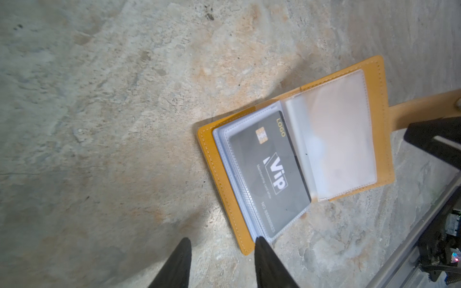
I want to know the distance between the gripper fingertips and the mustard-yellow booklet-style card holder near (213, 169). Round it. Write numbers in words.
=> two inches
